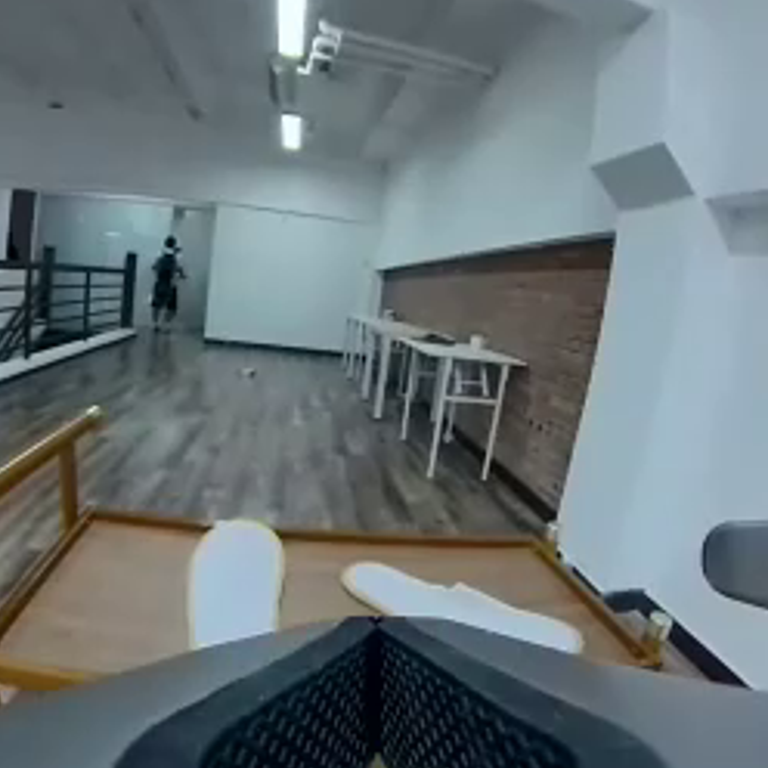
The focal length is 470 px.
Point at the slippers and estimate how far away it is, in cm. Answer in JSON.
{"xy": [236, 580], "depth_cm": 47.1}
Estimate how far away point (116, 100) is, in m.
4.669
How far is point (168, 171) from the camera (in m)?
5.066
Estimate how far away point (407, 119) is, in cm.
461.9
